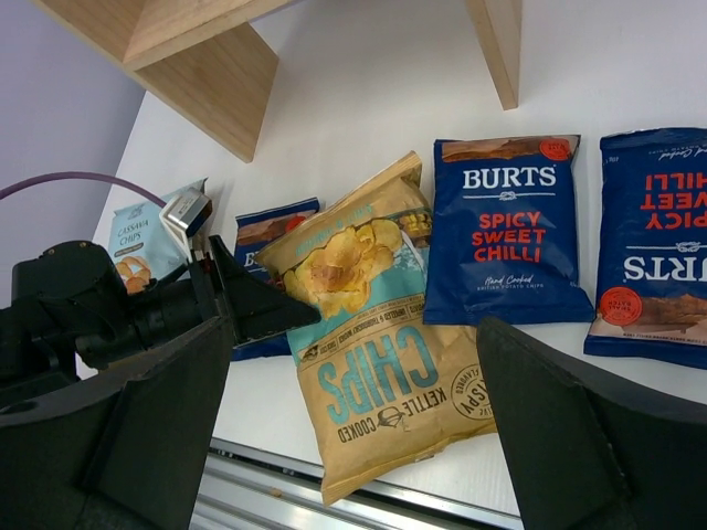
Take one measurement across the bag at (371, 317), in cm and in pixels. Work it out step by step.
Physical size ≈ 25.6 cm
Edges: (339, 201), (411, 461)
Size in the image = √((411 - 339)² + (461 - 201)²) = 270 px
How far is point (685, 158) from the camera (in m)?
0.34
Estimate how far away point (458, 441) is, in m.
0.38
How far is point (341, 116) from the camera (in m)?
0.59
